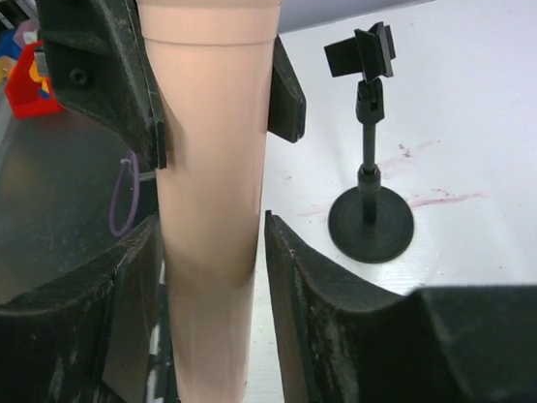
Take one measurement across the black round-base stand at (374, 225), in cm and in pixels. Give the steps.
Actual size ≈ 10.7 cm
Endpoints: (328, 225), (413, 225)
Size in pixels = 413 − 328 = 85 px
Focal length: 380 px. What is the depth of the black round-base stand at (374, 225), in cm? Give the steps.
Depth = focal length × actual size / size in pixels = 380 × 10.7 / 85 = 47.8 cm
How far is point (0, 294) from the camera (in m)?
0.647
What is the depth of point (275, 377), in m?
0.459
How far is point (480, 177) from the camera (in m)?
0.500
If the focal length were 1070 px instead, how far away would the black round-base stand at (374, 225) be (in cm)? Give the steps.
Depth = focal length × actual size / size in pixels = 1070 × 10.7 / 85 = 134.7 cm
